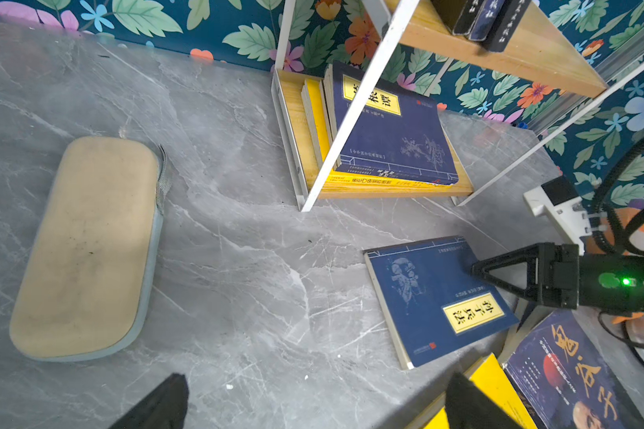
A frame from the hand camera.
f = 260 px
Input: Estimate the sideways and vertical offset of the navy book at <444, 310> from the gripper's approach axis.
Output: Right 0.161 m, down 0.134 m
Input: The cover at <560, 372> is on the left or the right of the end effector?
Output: Right
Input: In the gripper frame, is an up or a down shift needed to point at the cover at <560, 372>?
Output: Down
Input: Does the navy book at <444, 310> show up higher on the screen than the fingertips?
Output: Yes
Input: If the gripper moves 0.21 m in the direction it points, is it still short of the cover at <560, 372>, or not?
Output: No
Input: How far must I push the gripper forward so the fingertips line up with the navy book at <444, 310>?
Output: Approx. 0.192 m
